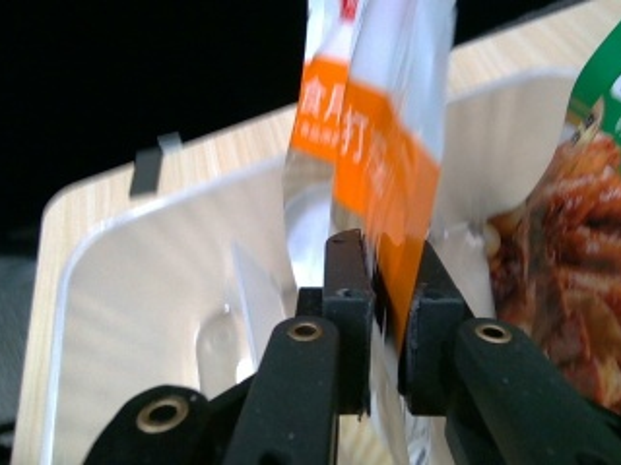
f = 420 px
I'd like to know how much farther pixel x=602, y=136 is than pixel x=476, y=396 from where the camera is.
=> about 93 mm
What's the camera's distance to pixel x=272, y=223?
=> about 209 mm
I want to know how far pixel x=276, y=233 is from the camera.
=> about 214 mm
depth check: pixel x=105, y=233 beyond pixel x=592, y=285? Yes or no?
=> yes
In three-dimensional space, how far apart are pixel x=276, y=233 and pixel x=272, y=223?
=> about 7 mm
